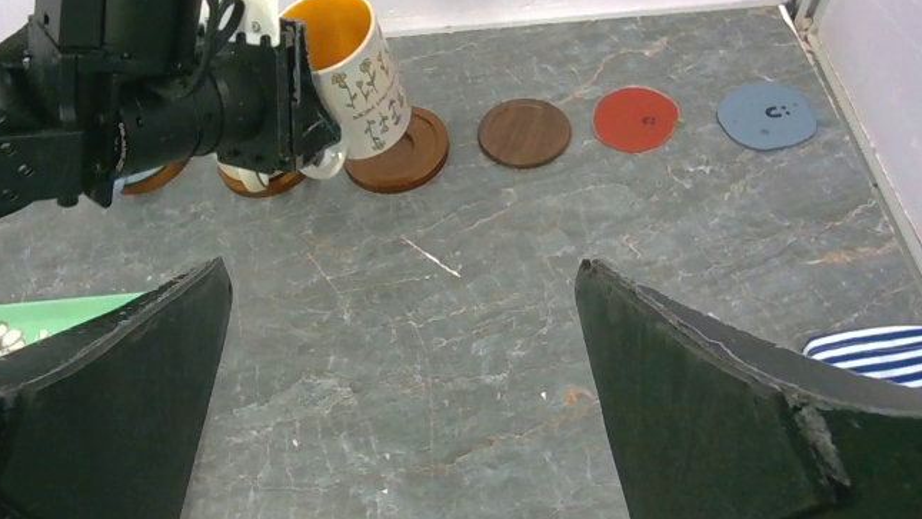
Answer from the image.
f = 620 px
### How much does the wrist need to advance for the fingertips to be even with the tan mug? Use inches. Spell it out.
eleven inches

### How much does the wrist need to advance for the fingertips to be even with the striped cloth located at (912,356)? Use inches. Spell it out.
four inches

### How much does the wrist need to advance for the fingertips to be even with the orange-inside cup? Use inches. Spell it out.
fourteen inches

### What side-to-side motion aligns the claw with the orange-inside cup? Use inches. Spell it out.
left: two inches

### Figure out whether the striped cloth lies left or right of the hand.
right

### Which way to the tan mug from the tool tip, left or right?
left

